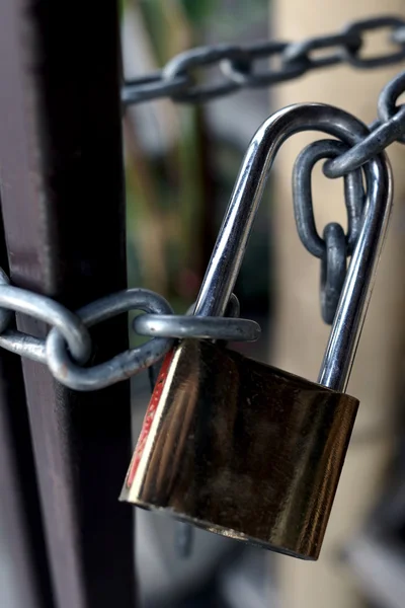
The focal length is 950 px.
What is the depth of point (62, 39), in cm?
18.8
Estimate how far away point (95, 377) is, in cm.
19.0
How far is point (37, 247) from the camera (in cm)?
20.3
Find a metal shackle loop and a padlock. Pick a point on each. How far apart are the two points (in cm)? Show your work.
Metal shackle loop: pixel (247, 215), depth ~ 20.9 cm
Padlock: pixel (248, 405), depth ~ 21.3 cm
Difference across the image ~ 4.2 cm
Depth difference = 21.3 - 20.9 = 0.4 cm
Straight-line distance = sqrt(difference across the image**2 + depth difference**2) = sqrt(4.2**2 + 0.4**2) = 4.2 cm
